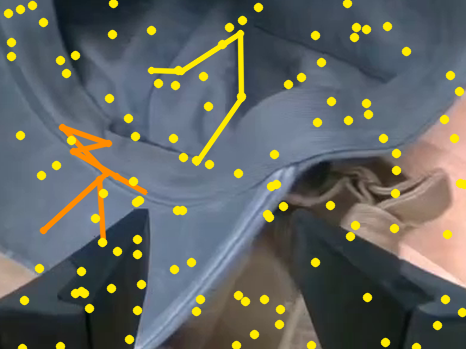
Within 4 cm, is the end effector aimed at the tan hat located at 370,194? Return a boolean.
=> false
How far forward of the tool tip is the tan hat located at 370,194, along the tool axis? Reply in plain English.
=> In the pointing direction, the distance still to close between the jaws and the tan hat located at 370,194 is 4.2 cm.
